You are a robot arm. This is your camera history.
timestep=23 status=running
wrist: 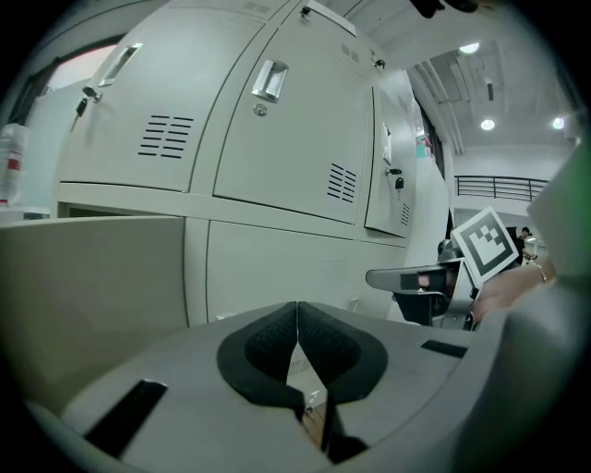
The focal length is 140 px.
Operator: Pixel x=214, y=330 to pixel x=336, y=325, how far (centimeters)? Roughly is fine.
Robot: About 7 centimeters.
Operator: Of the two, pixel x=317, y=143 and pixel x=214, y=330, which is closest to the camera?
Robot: Pixel x=214, y=330.
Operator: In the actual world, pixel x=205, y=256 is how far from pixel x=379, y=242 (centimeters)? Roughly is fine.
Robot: About 38 centimeters.
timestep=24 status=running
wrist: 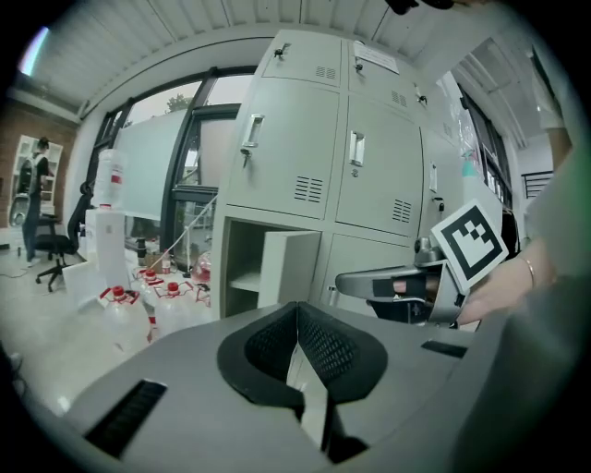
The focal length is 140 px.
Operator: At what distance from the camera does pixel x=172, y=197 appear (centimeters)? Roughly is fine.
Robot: About 103 centimeters.
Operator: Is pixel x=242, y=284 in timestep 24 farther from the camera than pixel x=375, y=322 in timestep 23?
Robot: Yes.
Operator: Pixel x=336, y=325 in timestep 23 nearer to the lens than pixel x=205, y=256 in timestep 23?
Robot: Yes.
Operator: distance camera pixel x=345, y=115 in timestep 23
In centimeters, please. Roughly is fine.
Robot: About 23 centimeters.
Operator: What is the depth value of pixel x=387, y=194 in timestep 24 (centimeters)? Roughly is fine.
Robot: About 36 centimeters.
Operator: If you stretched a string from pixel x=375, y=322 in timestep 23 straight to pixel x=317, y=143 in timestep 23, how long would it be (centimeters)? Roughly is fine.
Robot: About 26 centimeters.
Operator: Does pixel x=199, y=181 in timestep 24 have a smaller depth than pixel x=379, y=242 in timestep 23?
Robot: No.
